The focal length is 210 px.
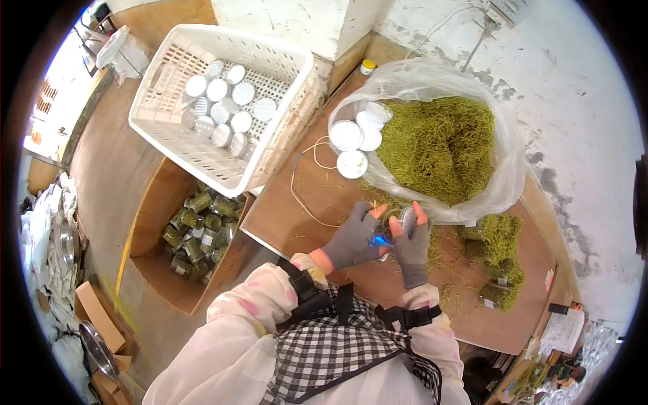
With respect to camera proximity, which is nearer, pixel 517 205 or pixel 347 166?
pixel 347 166

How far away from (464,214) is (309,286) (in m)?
0.493

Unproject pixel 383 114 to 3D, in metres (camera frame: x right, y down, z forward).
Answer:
(0.143, -0.276, 0.560)

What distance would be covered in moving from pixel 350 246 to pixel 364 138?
0.329 m

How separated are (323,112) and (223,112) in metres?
0.361

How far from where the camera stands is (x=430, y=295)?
332 mm

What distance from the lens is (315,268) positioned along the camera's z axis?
0.349 metres

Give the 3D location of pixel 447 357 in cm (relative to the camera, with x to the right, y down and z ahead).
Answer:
(20.0, 26.7, 25.7)

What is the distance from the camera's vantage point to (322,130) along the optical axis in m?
0.577

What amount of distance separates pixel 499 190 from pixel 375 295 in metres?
0.545

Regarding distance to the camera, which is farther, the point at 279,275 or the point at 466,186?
the point at 466,186

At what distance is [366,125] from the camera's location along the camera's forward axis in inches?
21.93

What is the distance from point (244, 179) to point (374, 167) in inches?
13.93

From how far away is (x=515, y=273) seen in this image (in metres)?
0.516

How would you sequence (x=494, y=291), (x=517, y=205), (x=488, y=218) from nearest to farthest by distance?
(x=488, y=218), (x=494, y=291), (x=517, y=205)

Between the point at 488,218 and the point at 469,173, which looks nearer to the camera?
the point at 488,218

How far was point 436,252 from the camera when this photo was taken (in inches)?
23.97

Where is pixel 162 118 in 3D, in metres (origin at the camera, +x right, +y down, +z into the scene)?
(-0.646, -0.336, 0.522)

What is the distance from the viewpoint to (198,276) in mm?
935

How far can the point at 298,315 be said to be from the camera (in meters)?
0.346

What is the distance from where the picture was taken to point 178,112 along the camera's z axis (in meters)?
0.601

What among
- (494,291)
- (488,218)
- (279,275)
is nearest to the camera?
(279,275)

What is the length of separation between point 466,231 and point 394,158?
1.127 feet
